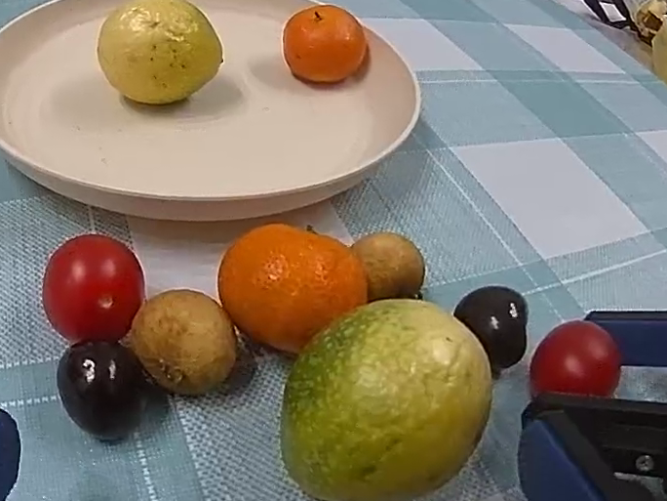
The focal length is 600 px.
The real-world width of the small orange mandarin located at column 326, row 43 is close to 0.04 metres.
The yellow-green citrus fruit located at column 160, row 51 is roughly 0.05 metres across.
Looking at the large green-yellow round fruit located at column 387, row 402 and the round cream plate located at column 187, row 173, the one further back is the round cream plate.
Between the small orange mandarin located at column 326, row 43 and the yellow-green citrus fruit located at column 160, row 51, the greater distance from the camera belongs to the small orange mandarin.
